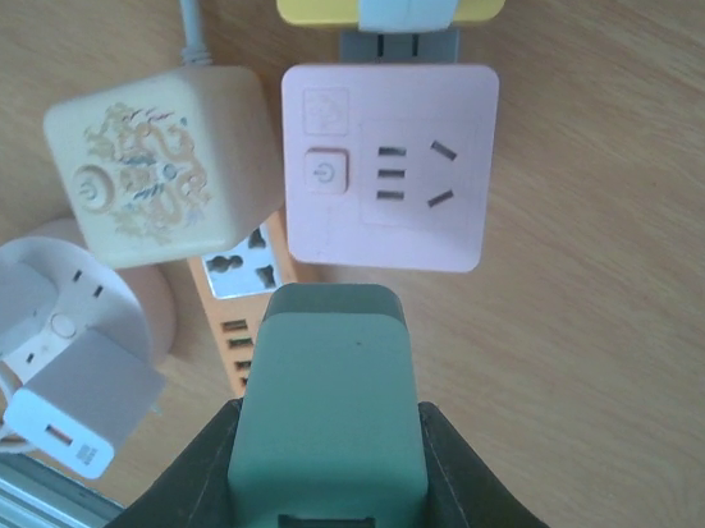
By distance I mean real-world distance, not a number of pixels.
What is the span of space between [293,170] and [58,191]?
17.7 centimetres

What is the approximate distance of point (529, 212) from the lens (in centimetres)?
22.9

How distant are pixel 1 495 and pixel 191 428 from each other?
18.0 cm

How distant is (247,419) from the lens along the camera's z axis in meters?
0.070

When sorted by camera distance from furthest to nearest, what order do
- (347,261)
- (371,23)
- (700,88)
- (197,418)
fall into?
(197,418) > (700,88) > (347,261) > (371,23)

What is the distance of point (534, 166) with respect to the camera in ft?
0.725

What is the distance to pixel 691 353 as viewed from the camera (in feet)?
0.806

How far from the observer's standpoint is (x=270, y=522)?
0.070m

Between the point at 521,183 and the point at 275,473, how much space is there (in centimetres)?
19.1

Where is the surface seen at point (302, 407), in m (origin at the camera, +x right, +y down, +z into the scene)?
(-0.007, 0.020, 0.072)

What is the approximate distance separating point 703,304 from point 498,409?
10.7 centimetres

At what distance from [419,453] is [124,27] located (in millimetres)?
230

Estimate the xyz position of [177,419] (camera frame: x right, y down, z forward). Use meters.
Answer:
(-0.108, 0.096, 0.306)

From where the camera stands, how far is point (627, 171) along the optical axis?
0.217 meters

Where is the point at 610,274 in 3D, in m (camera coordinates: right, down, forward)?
(0.118, 0.005, 0.235)

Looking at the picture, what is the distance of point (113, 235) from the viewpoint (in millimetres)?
158

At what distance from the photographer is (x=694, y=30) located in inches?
7.62

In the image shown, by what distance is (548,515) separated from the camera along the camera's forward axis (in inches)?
11.64

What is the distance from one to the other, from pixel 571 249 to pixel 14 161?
0.282 metres

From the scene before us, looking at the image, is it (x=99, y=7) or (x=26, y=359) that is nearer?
(x=99, y=7)

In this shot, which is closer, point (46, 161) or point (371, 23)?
point (371, 23)

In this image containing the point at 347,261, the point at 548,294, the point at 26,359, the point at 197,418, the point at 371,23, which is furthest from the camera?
the point at 197,418

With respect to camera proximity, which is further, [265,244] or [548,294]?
[548,294]
